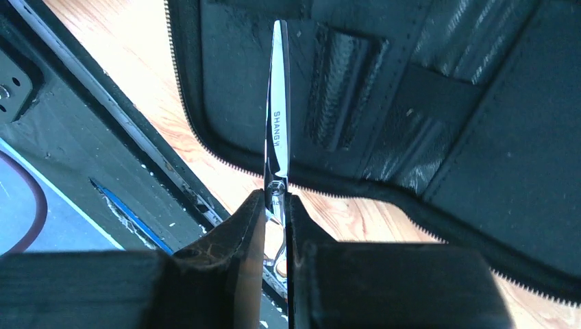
Is the surface at 245,93 farther from the camera than the surface at 484,18?
Answer: Yes.
farther from camera: the surface at 81,205 or the surface at 388,184?
Answer: The surface at 81,205 is further away.
Okay, the surface at 442,179 versus the surface at 20,137: which one's closer to the camera?
Answer: The surface at 442,179, by the look of it.
What is the distance between the camera and the surface at 516,136?
Answer: The depth is 12.4 cm.
Can you measure the surface at 20,137 to the surface at 81,205?
Answer: Approximately 7.5 cm.
Give me the direct distance from the surface at 516,136 to the surface at 388,184.
Answer: It comes to 5.8 cm.
Please compute the straight-line distance between the surface at 245,93 and the surface at 442,179.
Answer: Just about 10.9 cm.
